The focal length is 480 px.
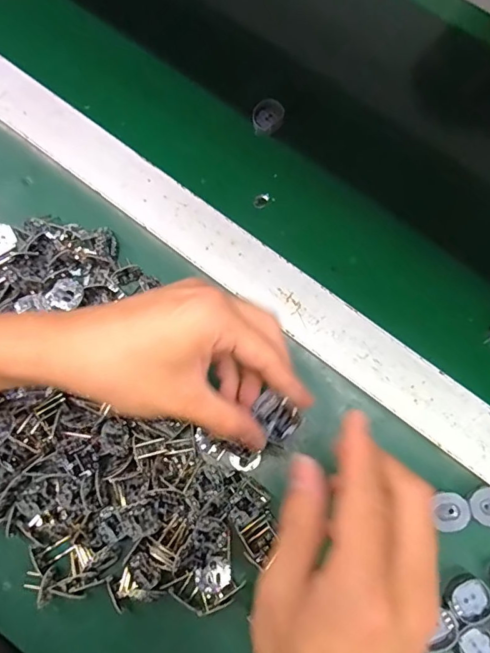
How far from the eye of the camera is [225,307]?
239 mm

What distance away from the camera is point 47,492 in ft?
1.073

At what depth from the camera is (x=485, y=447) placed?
1.137 ft

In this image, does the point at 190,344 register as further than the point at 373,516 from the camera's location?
Yes

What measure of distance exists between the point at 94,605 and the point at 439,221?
3.236ft

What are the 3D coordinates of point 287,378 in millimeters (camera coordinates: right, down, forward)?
(24, 29, 262)

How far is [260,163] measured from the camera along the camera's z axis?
42.6 cm

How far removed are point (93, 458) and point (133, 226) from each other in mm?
190

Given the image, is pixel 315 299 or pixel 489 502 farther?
pixel 315 299

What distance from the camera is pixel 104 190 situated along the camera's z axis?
1.332ft

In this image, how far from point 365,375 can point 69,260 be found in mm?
247

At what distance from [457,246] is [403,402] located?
2.567 ft

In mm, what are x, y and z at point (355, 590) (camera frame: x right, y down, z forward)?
(43, 102, 181)

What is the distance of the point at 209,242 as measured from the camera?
0.394 metres

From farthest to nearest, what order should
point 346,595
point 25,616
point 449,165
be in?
point 449,165 → point 25,616 → point 346,595

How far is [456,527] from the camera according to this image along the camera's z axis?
320 millimetres

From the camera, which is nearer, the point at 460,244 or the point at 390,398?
the point at 390,398

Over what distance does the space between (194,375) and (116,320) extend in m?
0.047

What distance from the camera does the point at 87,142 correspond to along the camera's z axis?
42.3 cm

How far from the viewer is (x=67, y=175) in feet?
1.355

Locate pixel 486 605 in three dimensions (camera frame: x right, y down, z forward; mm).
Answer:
(161, 185, 312)

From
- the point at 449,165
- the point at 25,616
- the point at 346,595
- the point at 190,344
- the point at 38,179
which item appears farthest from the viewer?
the point at 449,165

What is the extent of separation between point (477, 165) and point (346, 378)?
2.655ft
